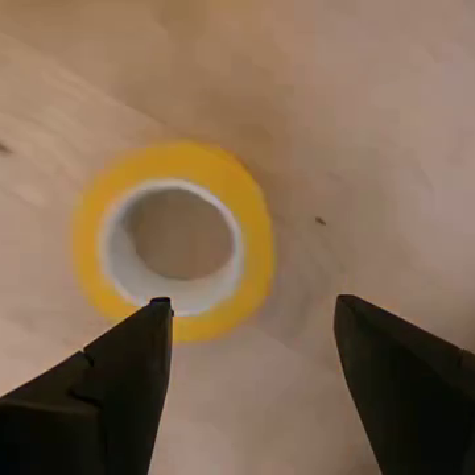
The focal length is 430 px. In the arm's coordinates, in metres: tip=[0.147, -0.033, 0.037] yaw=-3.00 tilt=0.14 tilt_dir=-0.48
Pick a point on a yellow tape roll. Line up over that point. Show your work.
Yellow tape roll: at (174, 238)
Going straight down, the gripper lands at: (253, 284)
Gap right in the picture ≈ -0.028 m
Gap up in the picture ≈ 0.007 m
Picture right, in the arm's axes = (cos(yaw), sin(yaw)) = (cos(-3.00), sin(-3.00)) = (-0.990, -0.141)
Picture up, in the arm's axes = (-sin(yaw), cos(yaw)) = (0.141, -0.990)
Move = gap right * picture right + gap up * picture up = -0.028 * (-0.990, -0.141) + 0.007 * (0.141, -0.990) = (0.029, -0.003) m
Target = tip + move = (0.147, -0.033) + (0.029, -0.003) = (0.176, -0.036) m
Length of the move = sqrt(0.029^2 + (-0.003)^2) = 0.029 m
Already lined up (within 0.02 m)? 0.029 >= 0.02, so no
